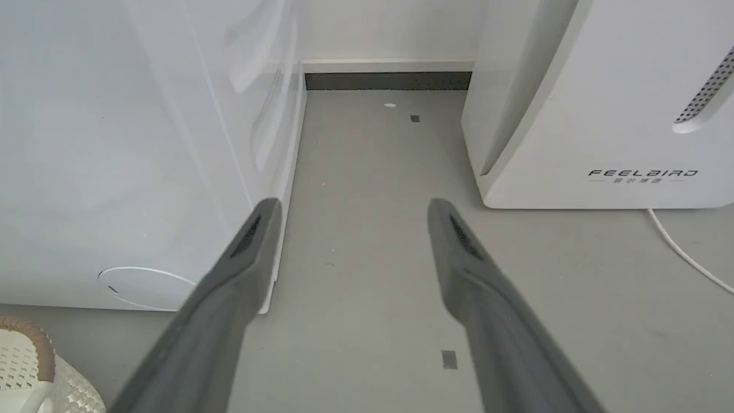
Determine whether the spot at pixel [83, 286] is located at a distance greater than 77 centimeters from the camera.
=> No.
Range to the spot at pixel [234, 52]?
=> Approximately 30.5 centimeters.
The spot at pixel [173, 216] is how far from the camera?
=> Approximately 28.4 centimeters.
is the camera less than 40 centimeters away from the spot at pixel [93, 216]
=> Yes.
